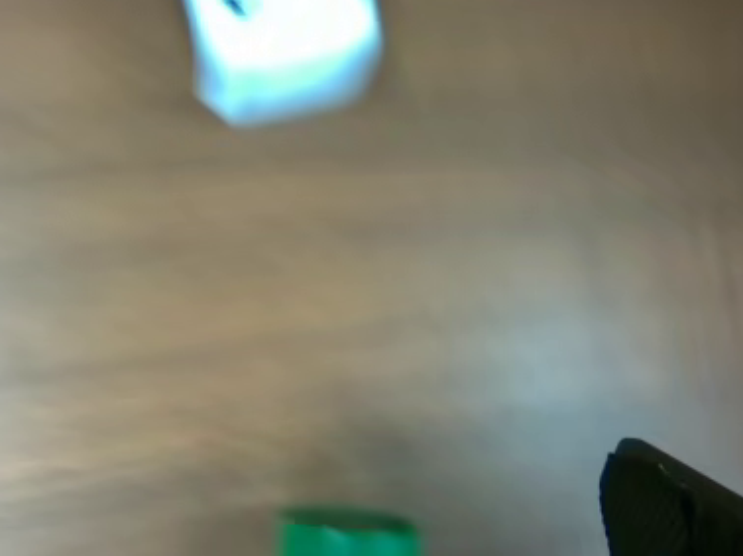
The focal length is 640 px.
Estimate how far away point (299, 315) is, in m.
0.354
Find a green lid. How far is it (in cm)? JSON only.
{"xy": [348, 551], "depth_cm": 27.1}
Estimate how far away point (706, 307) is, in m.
0.421
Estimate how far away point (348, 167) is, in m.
0.381
